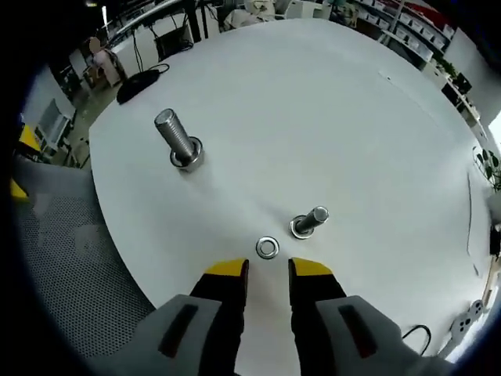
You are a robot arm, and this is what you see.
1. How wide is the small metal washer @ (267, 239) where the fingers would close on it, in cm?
roughly 2 cm
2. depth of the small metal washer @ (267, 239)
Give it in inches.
roughly 5 in
